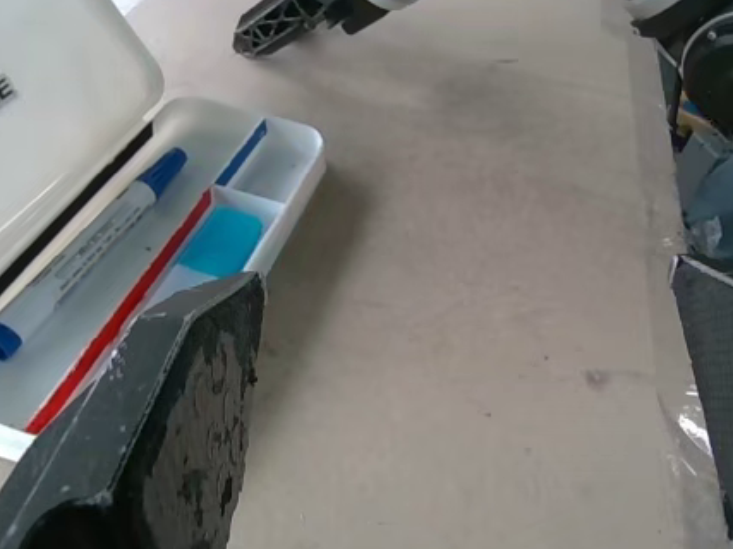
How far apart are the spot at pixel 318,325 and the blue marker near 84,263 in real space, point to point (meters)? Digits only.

0.095

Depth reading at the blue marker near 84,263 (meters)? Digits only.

0.274

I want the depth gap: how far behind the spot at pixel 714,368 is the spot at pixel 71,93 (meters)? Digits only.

0.194

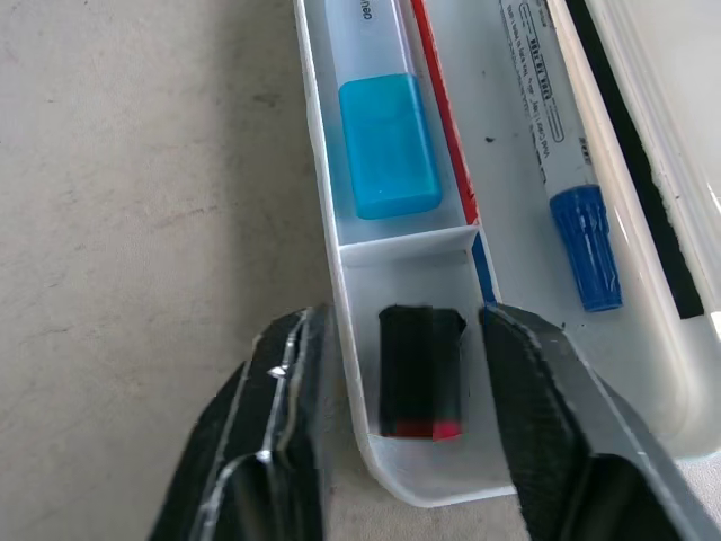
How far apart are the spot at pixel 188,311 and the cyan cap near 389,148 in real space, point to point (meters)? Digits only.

0.070

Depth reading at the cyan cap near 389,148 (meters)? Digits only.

0.118

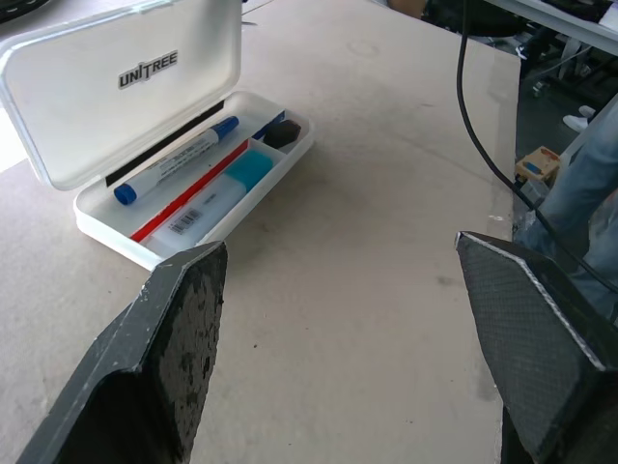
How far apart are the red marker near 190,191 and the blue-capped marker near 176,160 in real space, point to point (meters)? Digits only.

0.035

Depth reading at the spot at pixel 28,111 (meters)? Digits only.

0.196

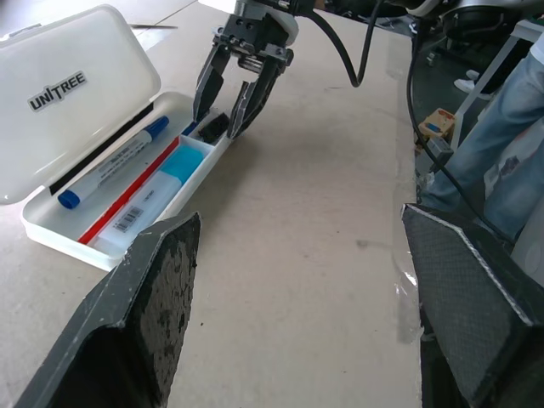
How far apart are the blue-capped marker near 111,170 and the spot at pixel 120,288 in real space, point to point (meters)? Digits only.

0.233

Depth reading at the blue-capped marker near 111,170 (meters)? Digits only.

0.268

